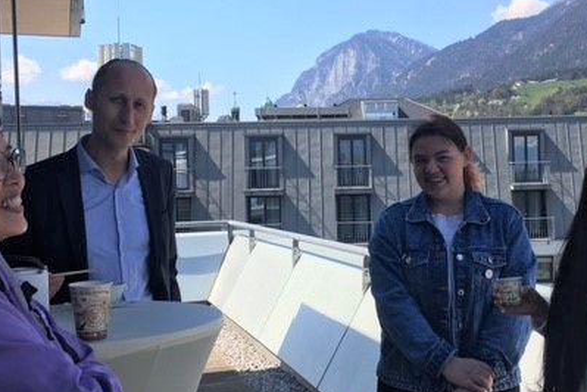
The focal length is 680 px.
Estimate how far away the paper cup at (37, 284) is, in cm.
159.8
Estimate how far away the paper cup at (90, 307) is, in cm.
170.6
